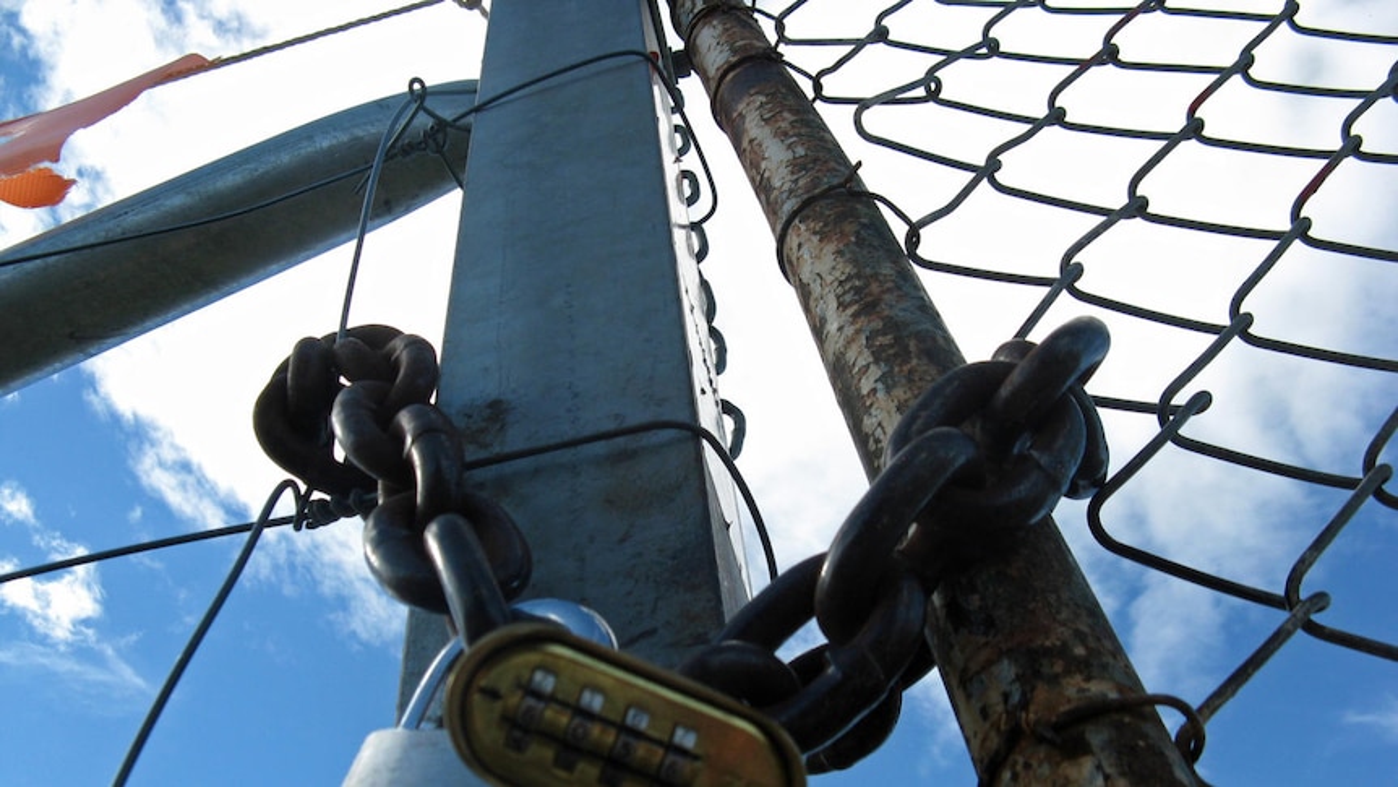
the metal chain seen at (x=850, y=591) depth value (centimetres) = 29.1
